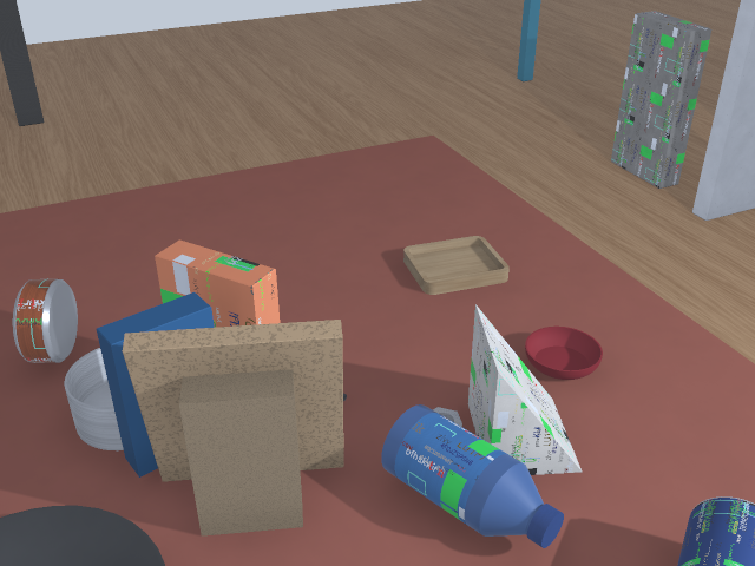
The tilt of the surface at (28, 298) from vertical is 66°.
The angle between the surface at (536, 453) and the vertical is 0°.
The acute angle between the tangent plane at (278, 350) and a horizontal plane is 77°.
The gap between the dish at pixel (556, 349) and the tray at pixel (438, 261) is 12.3 centimeters.
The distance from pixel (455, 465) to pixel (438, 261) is 40.6 centimeters.
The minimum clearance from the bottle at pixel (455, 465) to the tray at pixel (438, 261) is 25.4 centimeters.
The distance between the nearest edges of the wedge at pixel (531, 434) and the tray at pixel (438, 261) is 19.5 centimeters.
